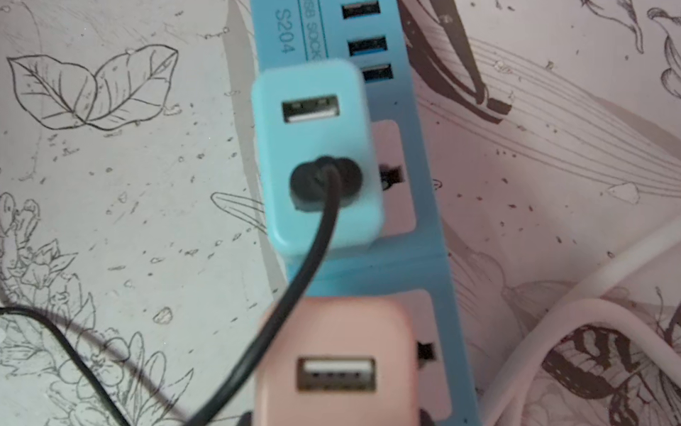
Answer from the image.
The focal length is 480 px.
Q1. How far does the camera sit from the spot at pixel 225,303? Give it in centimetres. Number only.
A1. 17.2

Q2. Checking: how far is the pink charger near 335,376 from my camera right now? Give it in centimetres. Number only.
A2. 7.6

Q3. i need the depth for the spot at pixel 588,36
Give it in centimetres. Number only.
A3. 18.7

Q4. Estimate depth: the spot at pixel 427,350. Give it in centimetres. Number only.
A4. 14.5

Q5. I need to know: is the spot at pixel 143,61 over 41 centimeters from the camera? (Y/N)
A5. N

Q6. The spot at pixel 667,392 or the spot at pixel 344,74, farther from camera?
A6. spot at pixel 667,392

